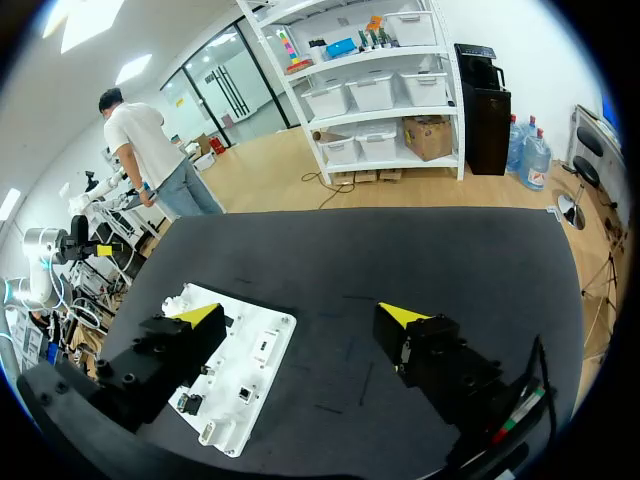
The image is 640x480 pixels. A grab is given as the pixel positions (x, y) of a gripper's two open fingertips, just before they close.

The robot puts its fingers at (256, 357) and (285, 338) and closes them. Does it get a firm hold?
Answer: No

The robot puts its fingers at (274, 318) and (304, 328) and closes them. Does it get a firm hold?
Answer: No

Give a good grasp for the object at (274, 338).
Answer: [[253, 342], [289, 357]]

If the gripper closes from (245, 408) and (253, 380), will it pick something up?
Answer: Yes

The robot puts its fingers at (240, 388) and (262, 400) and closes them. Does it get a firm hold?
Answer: Yes

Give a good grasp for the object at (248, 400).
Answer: [[245, 414], [255, 373]]

